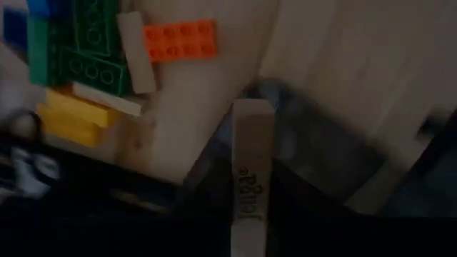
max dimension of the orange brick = 68 millimeters
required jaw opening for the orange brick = 31 millimeters
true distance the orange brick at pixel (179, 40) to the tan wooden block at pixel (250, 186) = 170 millimeters
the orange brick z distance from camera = 212 millimeters
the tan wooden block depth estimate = 90 millimeters
